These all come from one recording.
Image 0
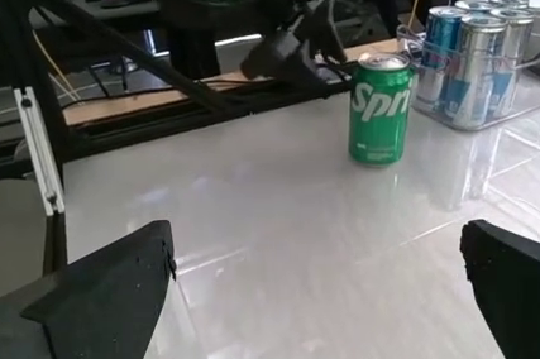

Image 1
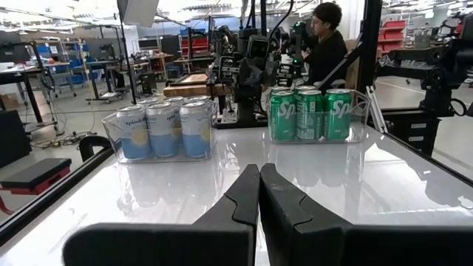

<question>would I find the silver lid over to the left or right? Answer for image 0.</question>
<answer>Right</answer>
